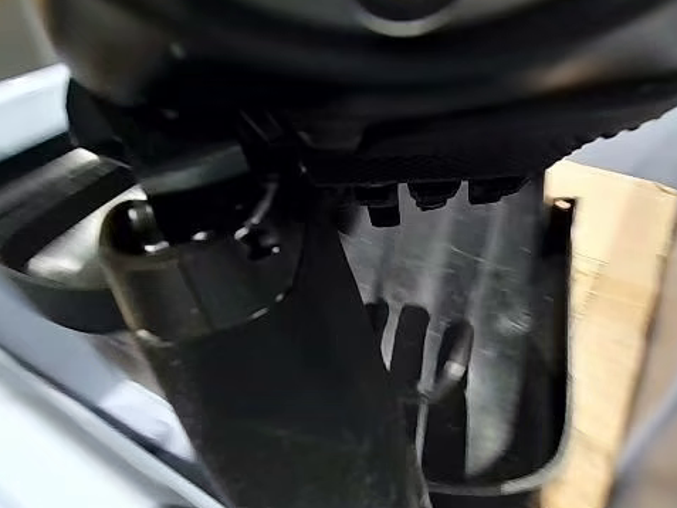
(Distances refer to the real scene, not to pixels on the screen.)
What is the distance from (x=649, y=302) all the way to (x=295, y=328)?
218 mm

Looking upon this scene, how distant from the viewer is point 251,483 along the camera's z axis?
70 millimetres

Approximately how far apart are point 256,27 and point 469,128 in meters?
0.029

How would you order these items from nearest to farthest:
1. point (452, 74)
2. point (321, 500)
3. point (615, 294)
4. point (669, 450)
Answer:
1. point (452, 74)
2. point (321, 500)
3. point (669, 450)
4. point (615, 294)

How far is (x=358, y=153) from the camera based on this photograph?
0.062 meters

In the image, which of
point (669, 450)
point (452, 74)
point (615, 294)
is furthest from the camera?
point (615, 294)

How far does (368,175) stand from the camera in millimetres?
65

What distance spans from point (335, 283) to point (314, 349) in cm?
1.1

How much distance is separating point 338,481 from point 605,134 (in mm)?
71

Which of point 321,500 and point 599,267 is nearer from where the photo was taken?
point 321,500

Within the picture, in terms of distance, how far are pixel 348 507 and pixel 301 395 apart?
27mm

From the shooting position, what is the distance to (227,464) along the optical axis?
0.069 meters

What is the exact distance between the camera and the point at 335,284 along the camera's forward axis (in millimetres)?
66

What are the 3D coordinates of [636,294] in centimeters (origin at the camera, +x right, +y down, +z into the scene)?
(15.5, 2.1, 20.9)

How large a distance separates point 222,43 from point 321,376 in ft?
0.151

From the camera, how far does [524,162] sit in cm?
6.4

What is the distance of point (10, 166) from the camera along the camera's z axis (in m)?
0.383

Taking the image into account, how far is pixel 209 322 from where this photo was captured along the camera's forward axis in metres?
0.060

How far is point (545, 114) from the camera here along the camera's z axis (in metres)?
0.055

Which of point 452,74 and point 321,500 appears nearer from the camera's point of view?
point 452,74

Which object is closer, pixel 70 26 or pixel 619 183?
pixel 70 26

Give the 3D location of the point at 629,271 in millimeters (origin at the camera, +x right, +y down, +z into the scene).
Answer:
(158, 10, 219)

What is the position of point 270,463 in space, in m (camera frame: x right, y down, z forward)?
(-0.011, 0.034, 0.070)
